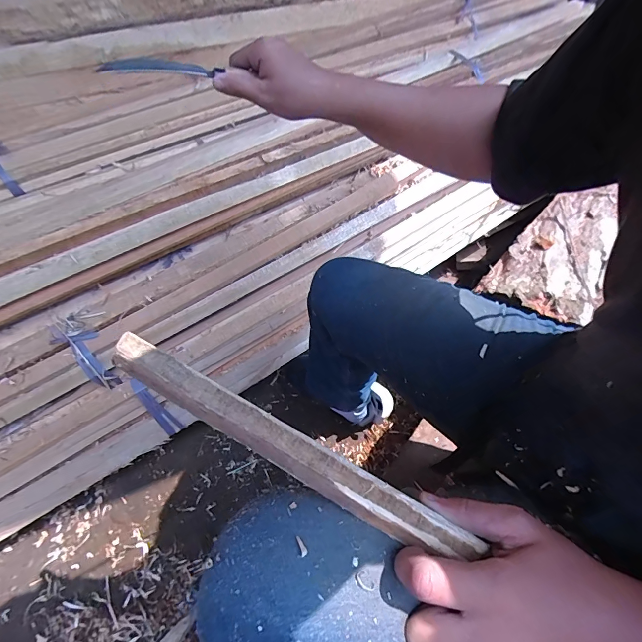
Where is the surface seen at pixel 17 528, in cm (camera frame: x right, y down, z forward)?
(-56.8, 38.9, 66.5)

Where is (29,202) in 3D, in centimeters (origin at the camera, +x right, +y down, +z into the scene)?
(-54.5, -22.0, 68.5)

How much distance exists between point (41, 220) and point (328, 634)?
28.53 inches

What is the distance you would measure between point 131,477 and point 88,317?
379 mm

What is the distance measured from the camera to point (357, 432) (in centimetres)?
87.6

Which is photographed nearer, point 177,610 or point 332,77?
point 332,77

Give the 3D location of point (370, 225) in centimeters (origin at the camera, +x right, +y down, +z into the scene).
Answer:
(10.1, -19.6, 76.5)

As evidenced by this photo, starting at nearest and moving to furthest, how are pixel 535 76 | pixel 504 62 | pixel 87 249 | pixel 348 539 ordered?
pixel 348 539, pixel 535 76, pixel 87 249, pixel 504 62

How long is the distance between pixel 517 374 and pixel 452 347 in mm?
74

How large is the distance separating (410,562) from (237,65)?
46.9 cm

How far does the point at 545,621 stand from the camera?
182 millimetres

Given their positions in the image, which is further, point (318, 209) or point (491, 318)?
point (318, 209)

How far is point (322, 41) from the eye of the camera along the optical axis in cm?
88.0

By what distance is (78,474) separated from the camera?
687 millimetres

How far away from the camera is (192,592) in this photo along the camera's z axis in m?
0.743

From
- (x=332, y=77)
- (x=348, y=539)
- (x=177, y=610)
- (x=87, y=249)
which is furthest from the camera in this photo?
(x=177, y=610)

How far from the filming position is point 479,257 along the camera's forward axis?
3.625 ft

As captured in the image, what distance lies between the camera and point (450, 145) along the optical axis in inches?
16.06

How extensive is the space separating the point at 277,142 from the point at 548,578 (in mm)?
753

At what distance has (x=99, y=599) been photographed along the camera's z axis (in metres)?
0.718

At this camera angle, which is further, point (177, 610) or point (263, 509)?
point (177, 610)

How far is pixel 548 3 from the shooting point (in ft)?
3.416

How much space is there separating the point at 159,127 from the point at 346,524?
2.837 ft
